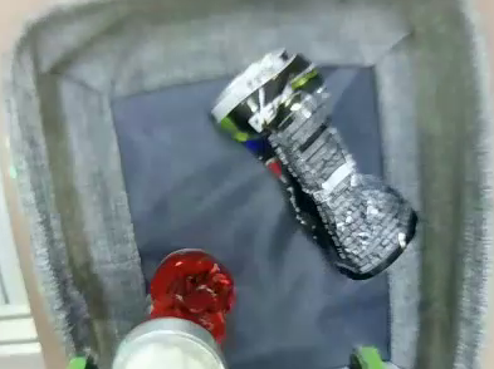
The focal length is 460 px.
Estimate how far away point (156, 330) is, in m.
0.17
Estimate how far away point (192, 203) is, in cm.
27.8
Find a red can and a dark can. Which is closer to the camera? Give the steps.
Red can: pixel (185, 340), depth ≈ 16.9 cm
Dark can: pixel (317, 165), depth ≈ 23.9 cm
Comparison: 16.9 < 23.9
Closer to the camera: red can
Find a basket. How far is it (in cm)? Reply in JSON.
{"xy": [445, 182], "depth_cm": 23.9}
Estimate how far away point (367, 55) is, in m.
0.25
